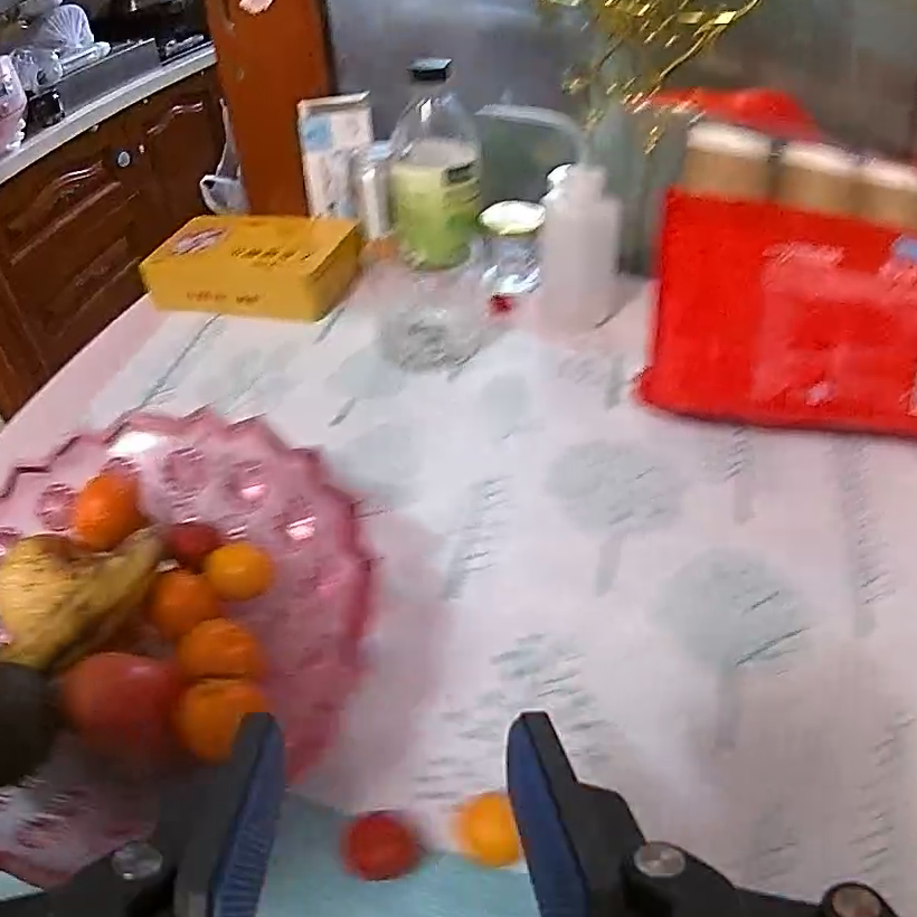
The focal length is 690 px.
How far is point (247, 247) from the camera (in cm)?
55.8
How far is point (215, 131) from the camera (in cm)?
154.8
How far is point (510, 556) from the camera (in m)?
0.40
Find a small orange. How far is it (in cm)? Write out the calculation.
Position in the image: (215, 648)
Edges: (177, 649), (261, 648)
Size in the image = sqrt((261 - 177)**2 + (649 - 648)**2) = 84 px
Physical size ~ 4.2 cm
Depth = focal length * physical size / size in the image = 690 * 4.2 / 84 = 34.5 cm
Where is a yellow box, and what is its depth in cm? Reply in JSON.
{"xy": [290, 268], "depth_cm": 52.6}
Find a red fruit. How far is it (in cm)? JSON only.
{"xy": [383, 849], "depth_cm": 27.5}
